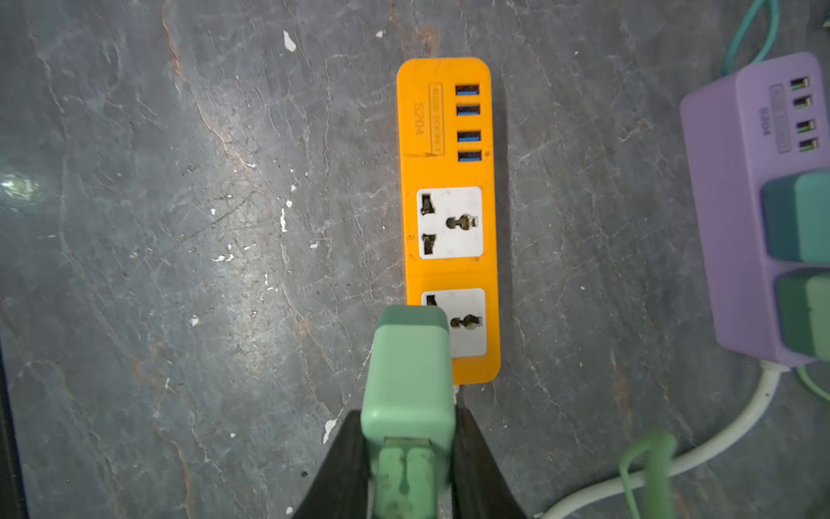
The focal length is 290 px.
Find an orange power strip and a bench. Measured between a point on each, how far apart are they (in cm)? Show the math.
Orange power strip: pixel (448, 273), depth: about 15.3 cm
Bench: pixel (180, 225), depth: about 17.4 cm
Gap across the image: about 16.0 cm
Depth gap = 17.4 - 15.3 = 2.1 cm
Total distance = sqrt(gap across the image^2 + depth gap^2) = sqrt(16.0^2 + 2.1^2) = 16.1 cm
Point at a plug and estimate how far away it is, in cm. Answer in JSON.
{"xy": [411, 373], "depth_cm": 8.5}
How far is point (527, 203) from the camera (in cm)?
18.3
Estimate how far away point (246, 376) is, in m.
0.180
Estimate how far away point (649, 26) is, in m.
0.181
